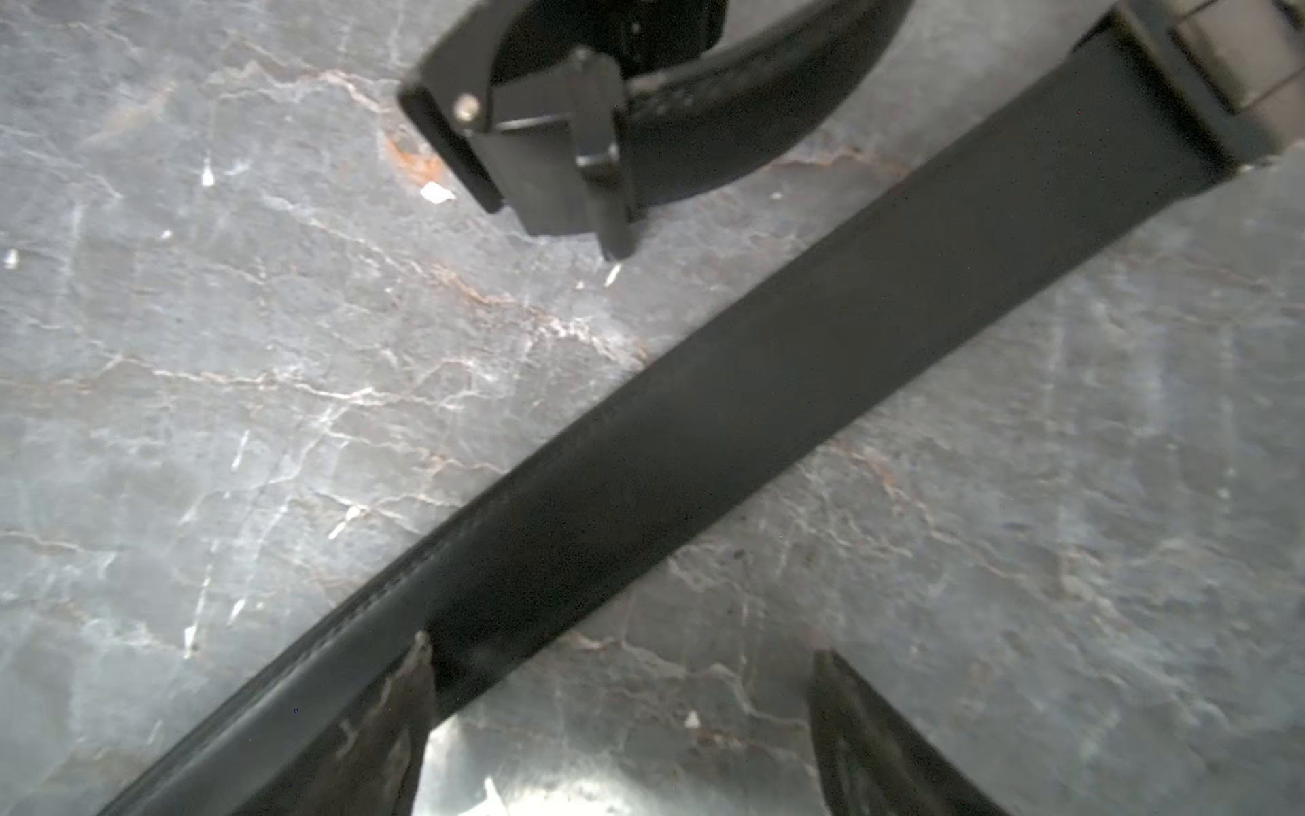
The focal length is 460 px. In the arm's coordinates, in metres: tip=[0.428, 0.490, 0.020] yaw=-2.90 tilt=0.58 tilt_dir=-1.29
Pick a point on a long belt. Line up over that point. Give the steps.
Long belt: pixel (1171, 100)
Going straight down, the gripper lands at: (639, 665)
Error right in the picture ≈ 0.111 m
Error up in the picture ≈ 0.111 m
Picture right, in the arm's axes = (cos(yaw), sin(yaw)) = (cos(-2.90), sin(-2.90)) = (-0.971, -0.239)
Picture up, in the arm's axes = (-sin(yaw), cos(yaw)) = (0.239, -0.971)
Move = error right × picture right + error up × picture up = 0.111 × (-0.971, -0.239) + 0.111 × (0.239, -0.971) = (-0.081, -0.134) m
Goal = tip + move = (0.428, 0.490) + (-0.081, -0.134) = (0.347, 0.356) m
Distance to move = √((-0.081)² + (-0.134)²) = 0.157 m
Lined up already (within 0.02 m)? 0.157 ≥ 0.02, so no
